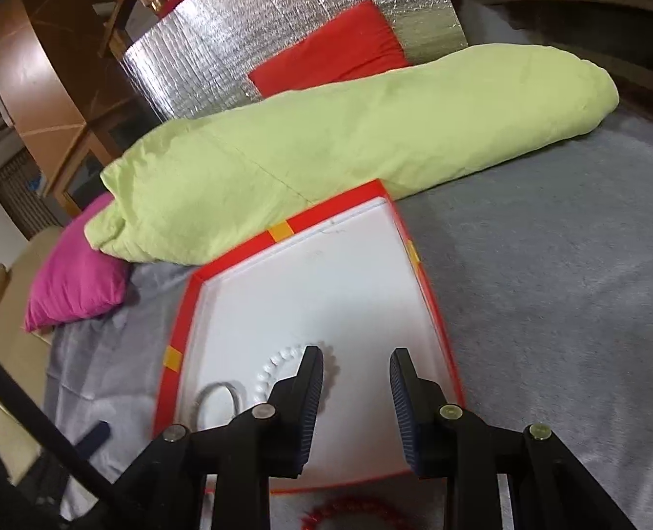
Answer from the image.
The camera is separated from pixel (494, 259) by 203 millimetres.
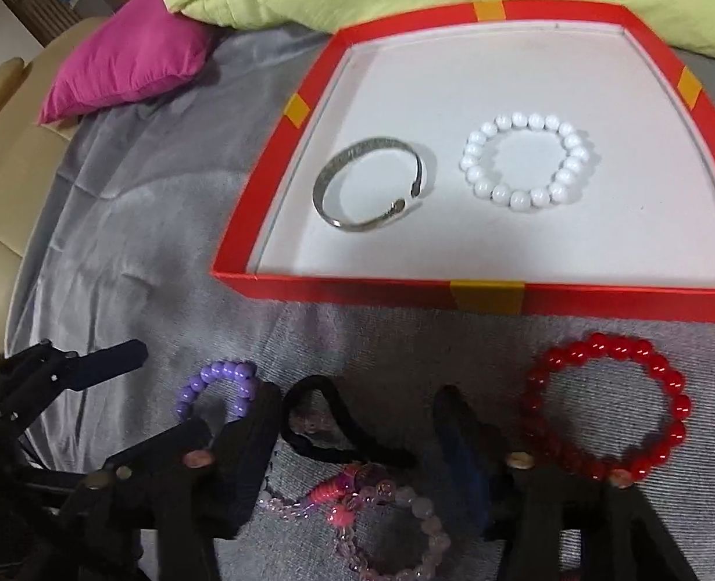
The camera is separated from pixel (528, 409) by 112 millimetres.
